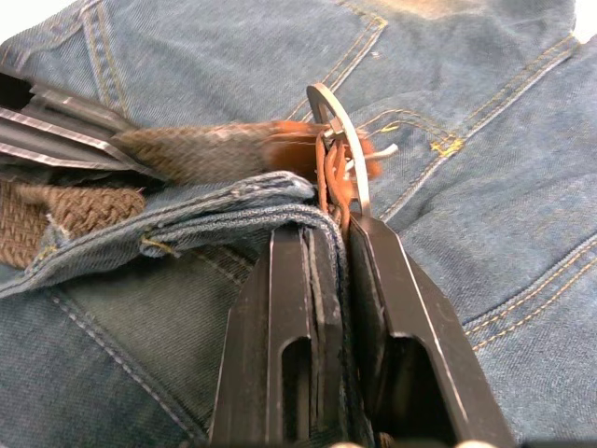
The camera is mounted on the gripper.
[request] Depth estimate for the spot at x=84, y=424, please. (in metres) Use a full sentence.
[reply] The spot at x=84, y=424 lies at roughly 0.111 metres from the camera.
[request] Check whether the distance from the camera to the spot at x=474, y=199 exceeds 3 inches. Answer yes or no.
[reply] yes
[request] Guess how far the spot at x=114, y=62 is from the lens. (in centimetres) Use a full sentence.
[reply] The camera sees the spot at x=114, y=62 at a depth of 20.0 centimetres.
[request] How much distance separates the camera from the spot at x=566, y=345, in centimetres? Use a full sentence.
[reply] Relative to the camera, the spot at x=566, y=345 sits at a depth of 14.2 centimetres.
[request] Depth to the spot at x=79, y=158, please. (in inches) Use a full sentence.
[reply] The spot at x=79, y=158 sits 5.1 inches from the camera.
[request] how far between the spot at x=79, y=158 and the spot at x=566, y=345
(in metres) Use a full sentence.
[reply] In the real scene, the spot at x=79, y=158 and the spot at x=566, y=345 are separated by 0.199 metres, point to point.
